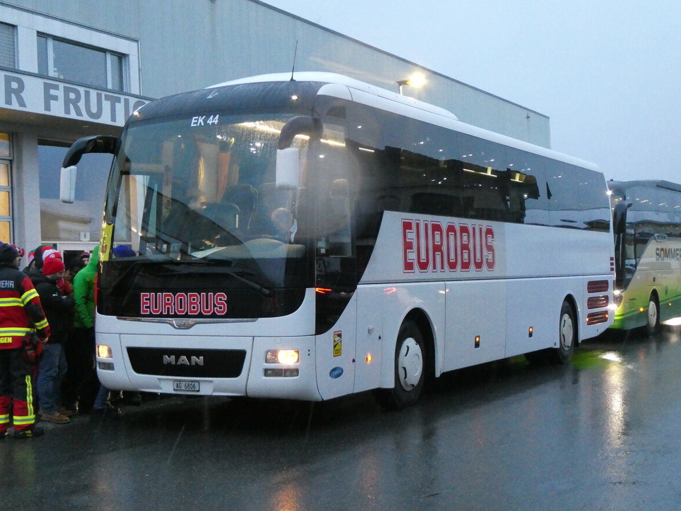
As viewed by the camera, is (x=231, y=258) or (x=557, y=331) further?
(x=557, y=331)

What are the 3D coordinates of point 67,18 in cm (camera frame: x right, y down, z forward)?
(-576, -499, 1723)

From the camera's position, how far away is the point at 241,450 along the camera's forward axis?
7.29 metres

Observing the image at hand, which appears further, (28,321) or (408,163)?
(408,163)

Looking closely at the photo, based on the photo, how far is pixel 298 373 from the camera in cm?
747

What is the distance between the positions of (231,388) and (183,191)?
197 centimetres

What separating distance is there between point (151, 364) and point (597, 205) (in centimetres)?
1047

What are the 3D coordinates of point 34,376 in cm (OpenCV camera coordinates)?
(-299, 118, 797)

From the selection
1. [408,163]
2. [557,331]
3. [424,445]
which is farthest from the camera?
[557,331]

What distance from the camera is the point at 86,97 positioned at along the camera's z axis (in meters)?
16.1

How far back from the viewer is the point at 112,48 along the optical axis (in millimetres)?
18227

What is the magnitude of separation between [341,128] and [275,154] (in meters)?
0.88

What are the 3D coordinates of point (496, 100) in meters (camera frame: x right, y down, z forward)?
(7.18, -7.13, 37.65)

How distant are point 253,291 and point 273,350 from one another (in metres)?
0.57

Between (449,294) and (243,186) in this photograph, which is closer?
(243,186)

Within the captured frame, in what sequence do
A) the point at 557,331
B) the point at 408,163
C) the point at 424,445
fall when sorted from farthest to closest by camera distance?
the point at 557,331 → the point at 408,163 → the point at 424,445

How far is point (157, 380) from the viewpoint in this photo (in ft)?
25.9

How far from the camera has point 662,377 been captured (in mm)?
11821

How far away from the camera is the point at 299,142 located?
774 centimetres

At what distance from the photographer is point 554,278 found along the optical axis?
13.4 metres

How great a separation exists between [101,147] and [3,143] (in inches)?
338

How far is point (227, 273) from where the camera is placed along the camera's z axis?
24.8 feet

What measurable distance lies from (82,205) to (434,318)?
1087 centimetres
